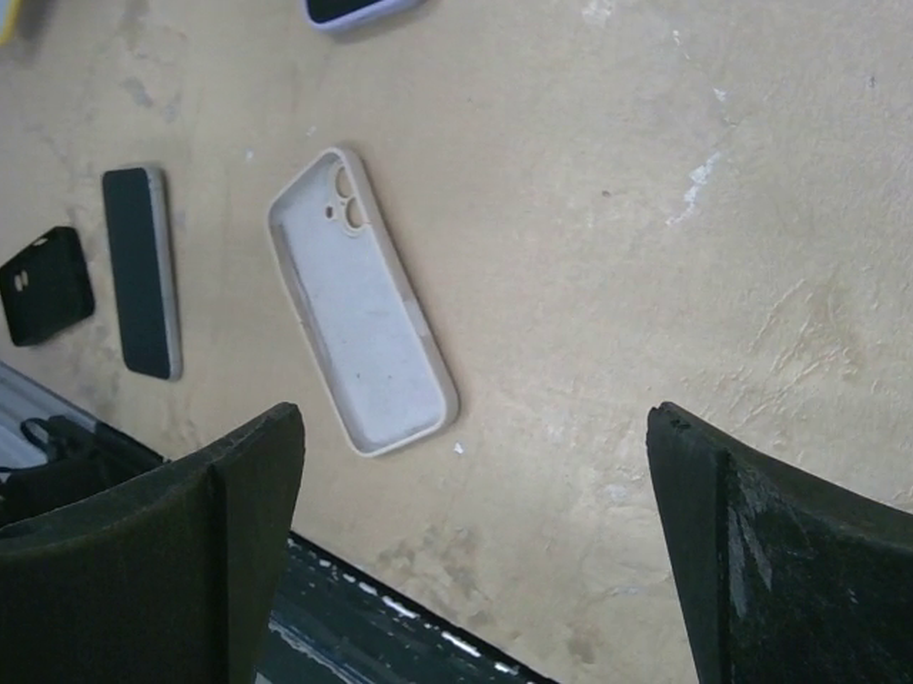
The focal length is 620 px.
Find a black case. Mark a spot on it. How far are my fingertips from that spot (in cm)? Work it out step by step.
Where the fingertips would meet: pixel (475, 415), depth ≈ 15.0 cm
Black case: pixel (46, 282), depth ≈ 52.1 cm
Forward = object depth − fingertip depth = 52.1 − 15.0 = 37.1 cm
Right of the fingertips ≈ -36.9 cm
Down from the fingertips ≈ -7.4 cm
Total distance = √(forward² + right² + down²) = √(37.1² + (-36.9)² + (-7.4)²) = 52.8 cm
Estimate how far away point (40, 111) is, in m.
0.496
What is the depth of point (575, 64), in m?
0.242
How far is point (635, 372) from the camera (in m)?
0.248
